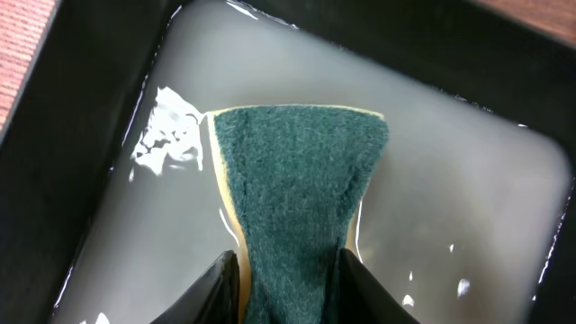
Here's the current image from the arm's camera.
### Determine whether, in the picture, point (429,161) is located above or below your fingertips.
above

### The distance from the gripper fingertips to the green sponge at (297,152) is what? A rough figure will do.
4 centimeters

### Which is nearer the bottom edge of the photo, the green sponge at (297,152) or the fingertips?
the fingertips

